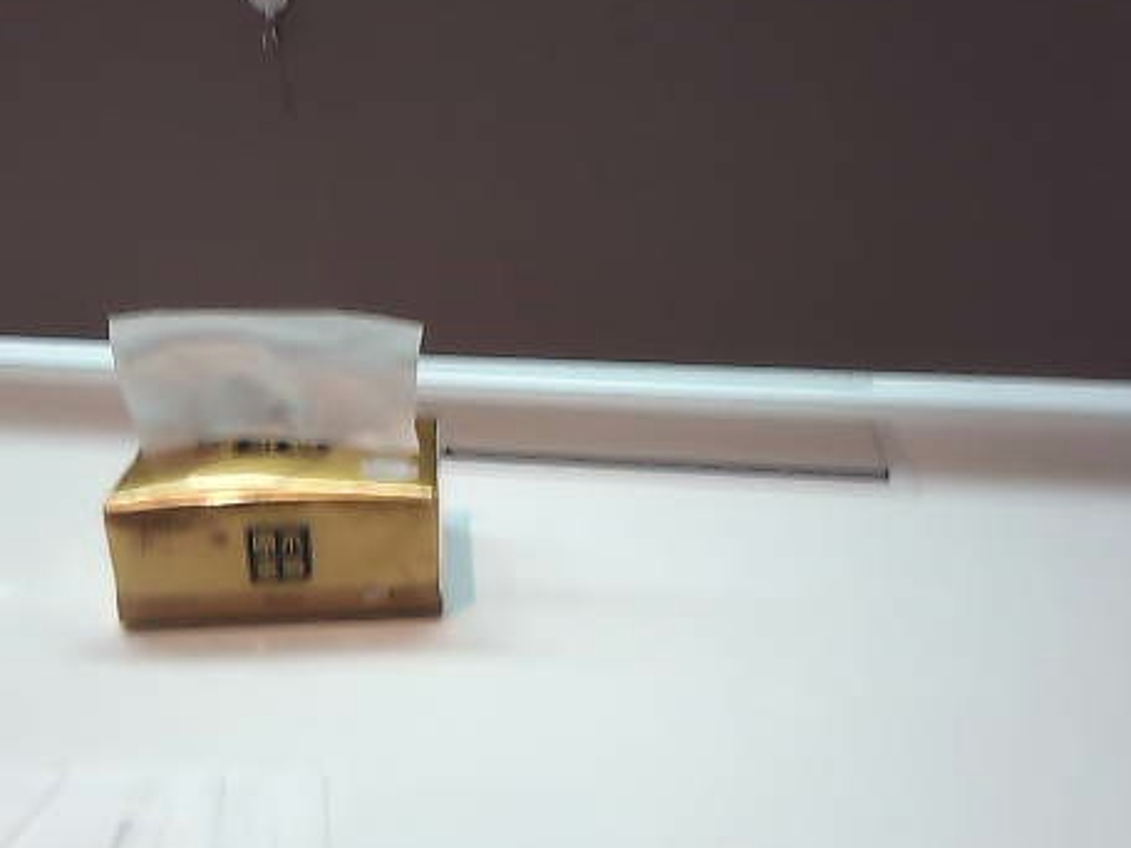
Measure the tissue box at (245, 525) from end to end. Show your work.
True span: about 13.1 cm
Endpoints: (108, 532), (437, 516)
Span in pixels = sqrt((437 - 108)^2 + (532 - 516)^2) = 329 px
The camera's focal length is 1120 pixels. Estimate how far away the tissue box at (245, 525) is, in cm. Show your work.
Depth = focal length * true span / span in pixels = 1120 * 13.1 / 329 = 44.6 cm
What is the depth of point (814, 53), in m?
0.64
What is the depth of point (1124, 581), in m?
0.52
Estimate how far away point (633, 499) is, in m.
0.60
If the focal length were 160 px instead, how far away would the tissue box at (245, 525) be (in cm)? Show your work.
Depth = focal length * true span / span in pixels = 160 * 13.1 / 329 = 6.4 cm
